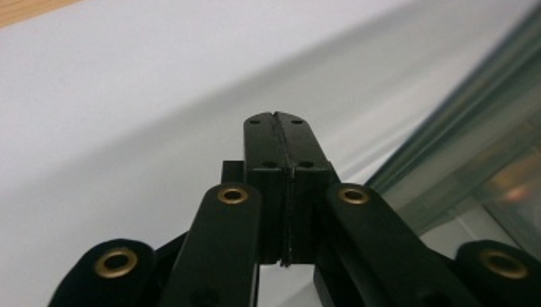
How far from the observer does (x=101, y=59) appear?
0.593 ft

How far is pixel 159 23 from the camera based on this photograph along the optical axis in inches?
7.74

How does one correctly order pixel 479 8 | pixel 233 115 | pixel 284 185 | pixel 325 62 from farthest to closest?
1. pixel 479 8
2. pixel 325 62
3. pixel 233 115
4. pixel 284 185

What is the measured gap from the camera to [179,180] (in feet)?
0.525

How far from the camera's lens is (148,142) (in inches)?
6.51

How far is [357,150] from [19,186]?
16.1 centimetres

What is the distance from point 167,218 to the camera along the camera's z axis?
152 mm

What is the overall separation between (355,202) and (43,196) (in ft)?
0.454

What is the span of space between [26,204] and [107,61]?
0.083m

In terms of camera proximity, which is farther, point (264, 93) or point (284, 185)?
point (264, 93)

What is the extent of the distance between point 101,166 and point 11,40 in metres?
0.092

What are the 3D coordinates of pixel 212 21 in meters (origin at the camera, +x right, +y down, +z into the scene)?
(-0.035, -0.078, 0.203)

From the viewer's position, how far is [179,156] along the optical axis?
16.5cm

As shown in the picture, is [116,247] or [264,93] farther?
[264,93]

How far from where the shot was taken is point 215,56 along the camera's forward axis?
0.193m

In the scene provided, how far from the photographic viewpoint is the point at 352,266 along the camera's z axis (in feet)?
0.215

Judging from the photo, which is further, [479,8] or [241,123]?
[479,8]

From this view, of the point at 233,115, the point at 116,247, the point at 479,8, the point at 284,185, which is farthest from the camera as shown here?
the point at 479,8

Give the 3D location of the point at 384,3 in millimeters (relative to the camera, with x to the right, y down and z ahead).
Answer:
(73, -97, 230)

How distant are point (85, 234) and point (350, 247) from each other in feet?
0.405

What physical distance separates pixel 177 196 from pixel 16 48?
121 millimetres

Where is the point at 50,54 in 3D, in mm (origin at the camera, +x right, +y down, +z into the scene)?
(-118, -53, 177)

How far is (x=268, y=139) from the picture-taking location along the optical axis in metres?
0.103
